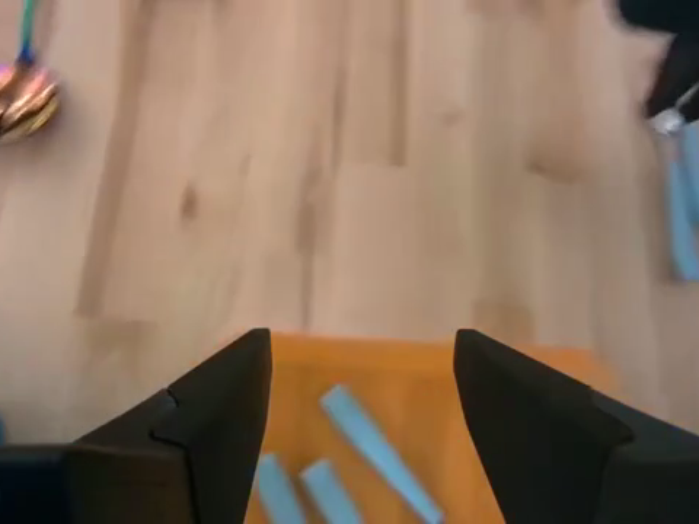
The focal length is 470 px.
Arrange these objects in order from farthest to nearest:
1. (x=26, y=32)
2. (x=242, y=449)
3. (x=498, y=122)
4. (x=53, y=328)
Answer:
(x=498, y=122) → (x=26, y=32) → (x=53, y=328) → (x=242, y=449)

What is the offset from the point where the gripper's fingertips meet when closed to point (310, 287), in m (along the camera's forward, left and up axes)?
(0.156, 0.026, 0.006)

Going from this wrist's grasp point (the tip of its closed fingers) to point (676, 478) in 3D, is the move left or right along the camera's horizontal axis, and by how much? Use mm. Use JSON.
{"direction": "right", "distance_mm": 30}

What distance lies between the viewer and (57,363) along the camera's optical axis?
0.221 meters

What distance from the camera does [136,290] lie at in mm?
240

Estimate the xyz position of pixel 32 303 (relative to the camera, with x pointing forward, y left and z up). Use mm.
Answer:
(225, 158, -21)

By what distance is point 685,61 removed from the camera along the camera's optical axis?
282 mm

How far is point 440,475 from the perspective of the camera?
0.260 m

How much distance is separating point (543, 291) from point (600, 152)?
0.397 feet

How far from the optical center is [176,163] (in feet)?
0.859

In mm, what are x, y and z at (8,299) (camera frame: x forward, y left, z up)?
(222, 169, -18)

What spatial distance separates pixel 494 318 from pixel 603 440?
0.238 metres

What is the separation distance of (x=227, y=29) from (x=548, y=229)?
0.244 m

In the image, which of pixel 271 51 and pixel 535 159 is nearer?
pixel 271 51

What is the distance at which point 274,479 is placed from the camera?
0.232 meters

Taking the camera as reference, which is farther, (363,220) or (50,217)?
(363,220)

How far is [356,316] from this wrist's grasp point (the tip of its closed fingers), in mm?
160

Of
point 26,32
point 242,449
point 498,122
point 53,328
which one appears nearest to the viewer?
point 242,449

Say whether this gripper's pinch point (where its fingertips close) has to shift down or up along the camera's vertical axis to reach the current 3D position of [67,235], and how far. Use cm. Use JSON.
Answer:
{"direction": "up", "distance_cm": 3.4}

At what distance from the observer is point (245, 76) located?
28.7 cm

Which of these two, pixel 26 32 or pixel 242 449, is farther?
pixel 26 32

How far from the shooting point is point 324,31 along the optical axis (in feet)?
1.020

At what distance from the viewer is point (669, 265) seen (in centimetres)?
33.9

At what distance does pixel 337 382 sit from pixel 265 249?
83 millimetres

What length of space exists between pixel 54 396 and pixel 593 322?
0.315 m

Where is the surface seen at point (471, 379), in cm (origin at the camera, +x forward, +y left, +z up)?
(9.8, -2.5, -2.4)

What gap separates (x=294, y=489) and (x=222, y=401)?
19.2 centimetres
